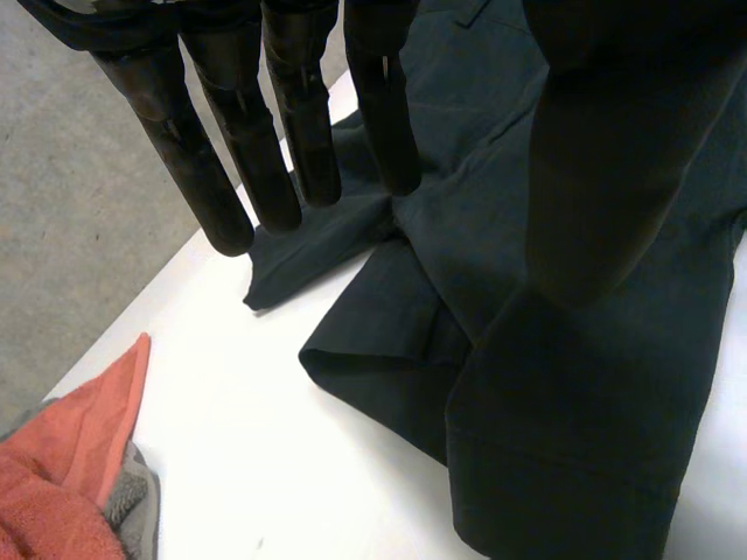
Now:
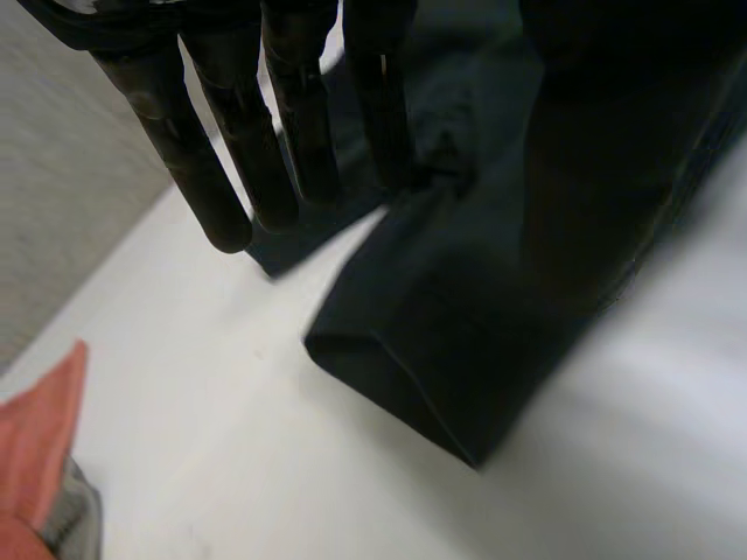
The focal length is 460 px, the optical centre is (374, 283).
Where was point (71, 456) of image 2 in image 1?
[133, 442]
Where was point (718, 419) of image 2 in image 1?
out of view
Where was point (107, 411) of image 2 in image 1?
[168, 399]
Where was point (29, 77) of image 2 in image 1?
[112, 87]
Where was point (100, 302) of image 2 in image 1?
[164, 298]
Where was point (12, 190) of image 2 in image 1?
[91, 191]
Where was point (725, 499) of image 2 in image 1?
out of view
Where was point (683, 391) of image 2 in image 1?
out of view
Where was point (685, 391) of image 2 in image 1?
out of view
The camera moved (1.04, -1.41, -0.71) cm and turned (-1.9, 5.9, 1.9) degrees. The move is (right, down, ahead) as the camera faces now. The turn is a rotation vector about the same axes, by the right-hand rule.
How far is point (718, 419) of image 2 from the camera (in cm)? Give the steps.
Same point in image 1: out of view, so can't triangulate
Depth by eye ≈ 15.5 cm
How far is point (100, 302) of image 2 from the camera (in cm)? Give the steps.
Same point in image 1: (164, 298)
Lens distortion: small
Corrected for the turn = (164, 298) rotated by (1.9, -5.9, -1.9) degrees = (104, 291)
Disparity in y = 291 - 302 = -11 px
Pixels from centre = 291 - 283 = 8 px
Depth = (focal length × move down - pixels from centre × move ahead) / disparity = (460 × (-1.41) - 8 × (-0.71)) / (-11) = (-648.6 - (-5.68)) / (-11) = -642.92 / (-11) = 58.4 cm
